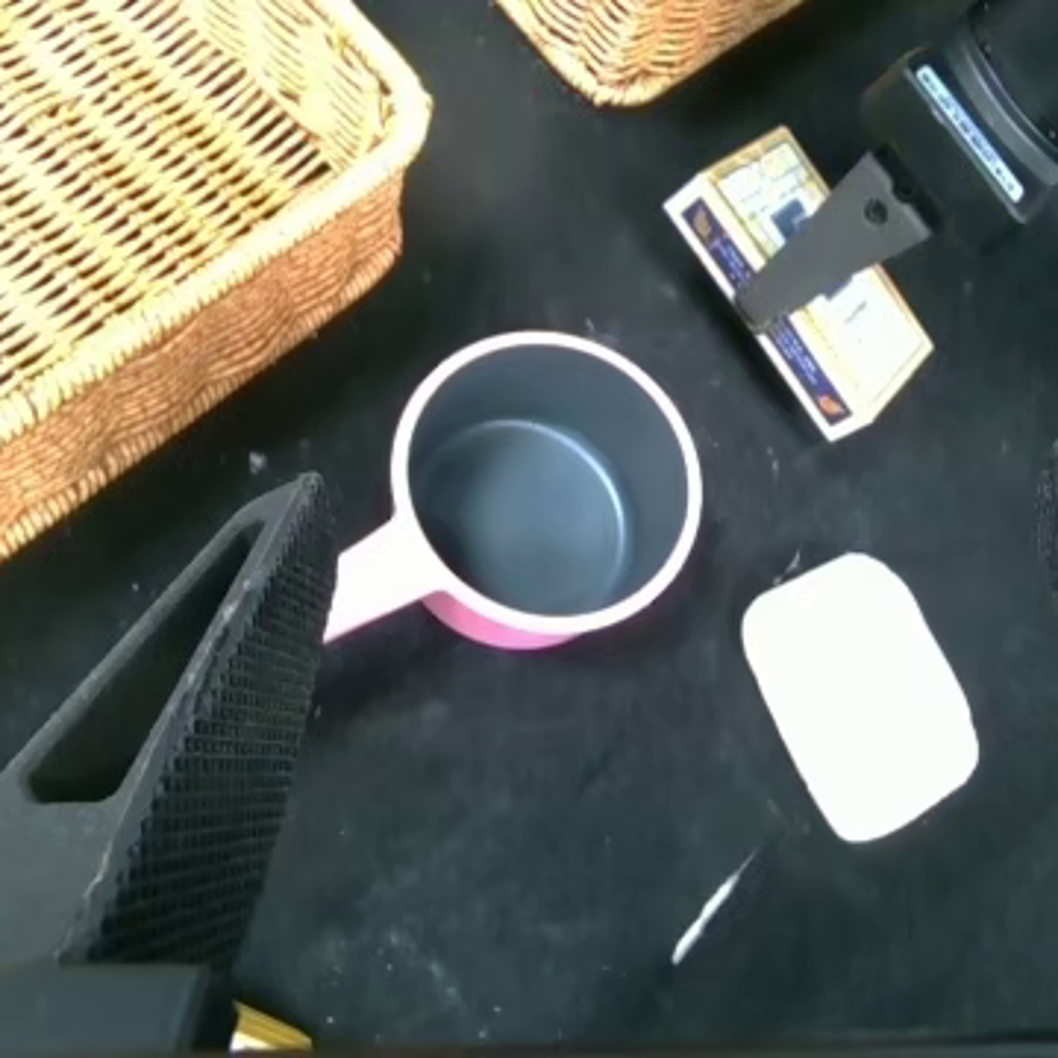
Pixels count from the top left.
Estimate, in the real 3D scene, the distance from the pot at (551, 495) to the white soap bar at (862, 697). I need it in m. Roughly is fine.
approx. 0.12 m
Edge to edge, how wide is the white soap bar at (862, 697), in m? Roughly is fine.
approx. 0.06 m
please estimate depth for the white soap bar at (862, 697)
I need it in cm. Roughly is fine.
approx. 31 cm
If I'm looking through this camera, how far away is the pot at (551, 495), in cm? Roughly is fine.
approx. 31 cm
